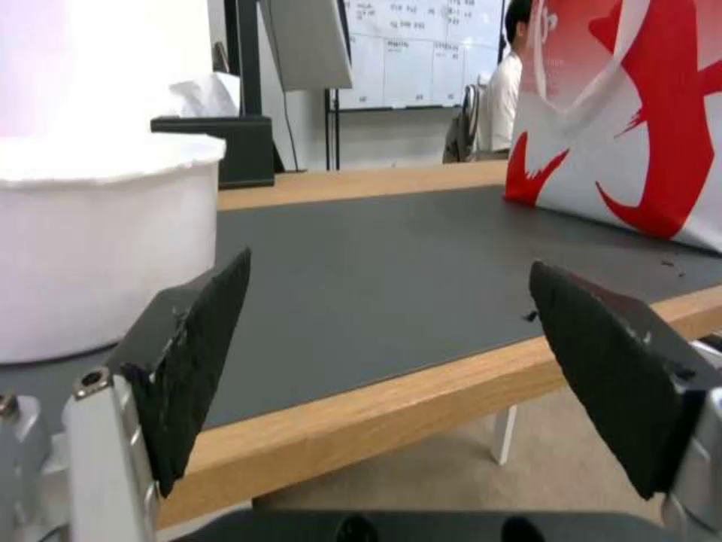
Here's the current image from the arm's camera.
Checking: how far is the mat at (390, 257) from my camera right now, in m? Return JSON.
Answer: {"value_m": 0.399}
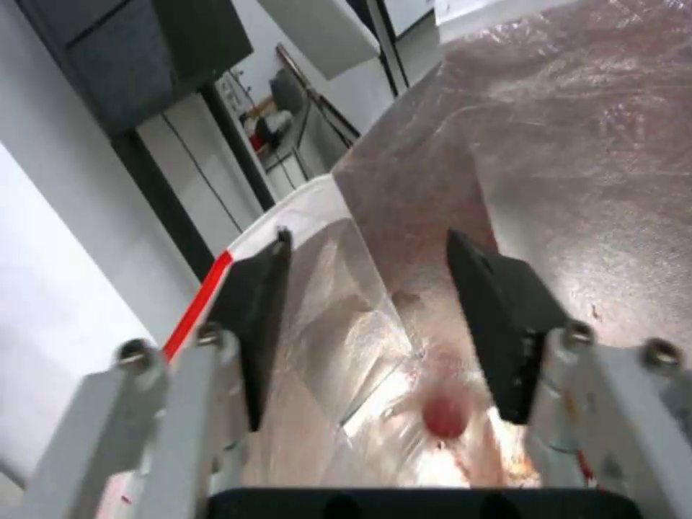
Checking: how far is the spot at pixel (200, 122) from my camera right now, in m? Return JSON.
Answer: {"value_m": 1.194}
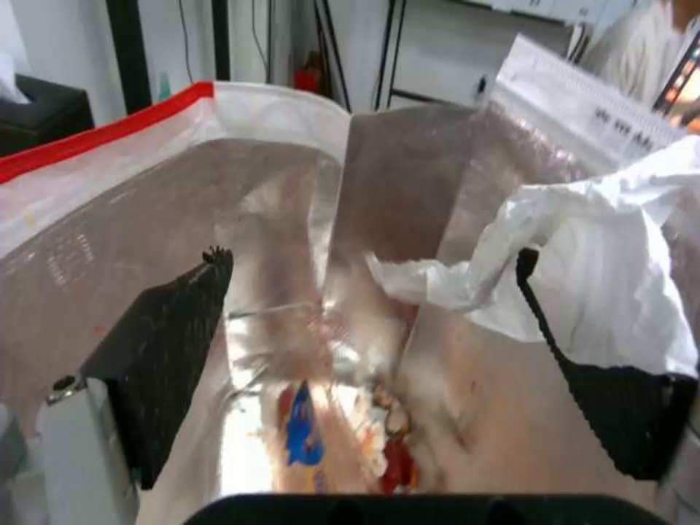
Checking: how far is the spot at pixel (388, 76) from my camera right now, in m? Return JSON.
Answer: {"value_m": 2.703}
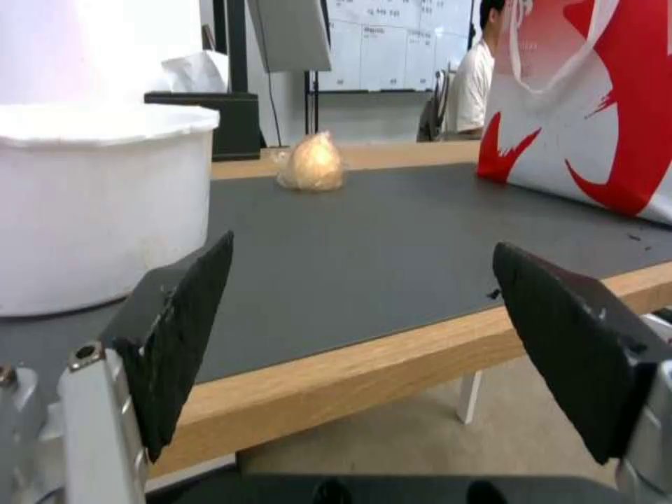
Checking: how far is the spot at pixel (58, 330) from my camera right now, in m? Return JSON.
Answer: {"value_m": 0.229}
